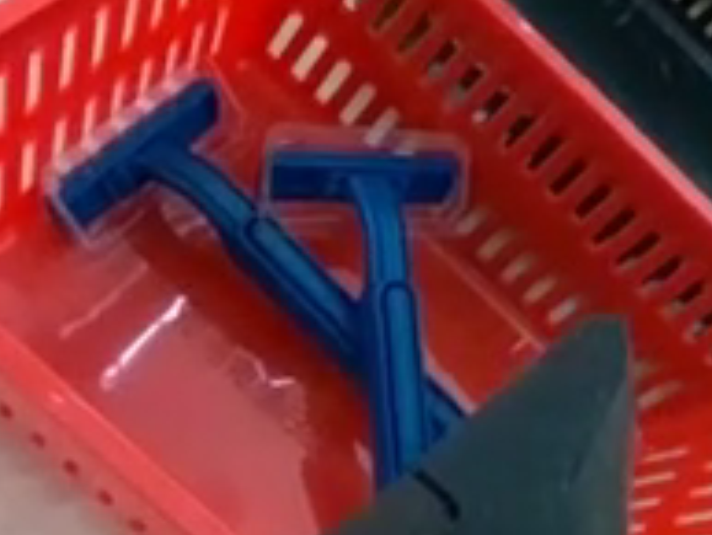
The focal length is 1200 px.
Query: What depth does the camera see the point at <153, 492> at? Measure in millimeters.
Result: About 173 millimeters from the camera.
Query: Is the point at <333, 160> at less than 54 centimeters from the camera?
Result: yes
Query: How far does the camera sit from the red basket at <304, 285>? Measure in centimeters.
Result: Its depth is about 23.6 centimeters.
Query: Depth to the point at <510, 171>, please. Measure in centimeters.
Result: Roughly 24.8 centimeters.
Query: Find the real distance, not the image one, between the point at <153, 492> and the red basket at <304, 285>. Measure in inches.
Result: About 2.8 inches apart.
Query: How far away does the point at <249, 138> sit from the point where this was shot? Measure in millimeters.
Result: It's about 258 millimeters away.
